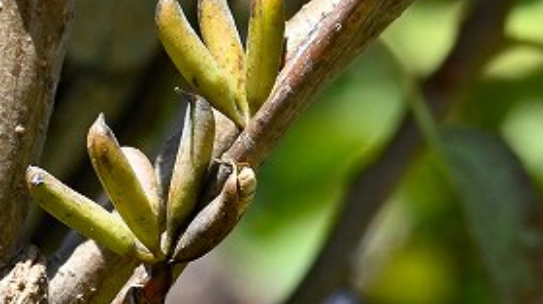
Does the dried seed pod located at [189, 167] fall at a range of less than 40cm from the camera? Yes or no?

Yes

I need the actual distance from the point at [280, 84] to the dried seed pod located at [189, 167], not the on-screen one. Report lengths in centimeters.

Around 1.3cm, point to point.

How far off is the point at [280, 84] from whoever took this picture, in centimeters?

That's 24.8cm.

Estimate the camera's range to the point at [210, 167]. Report lengths in centimeters.

The depth is 24.3cm.

